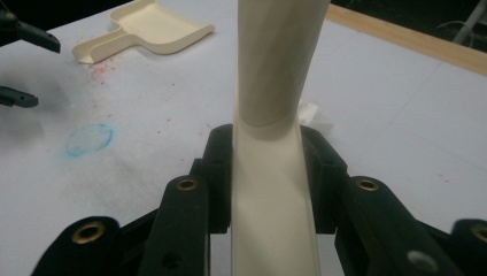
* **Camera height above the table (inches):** 7.9
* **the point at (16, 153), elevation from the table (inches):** 0.0
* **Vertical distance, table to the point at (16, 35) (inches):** 2.9
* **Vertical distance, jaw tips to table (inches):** 4.3
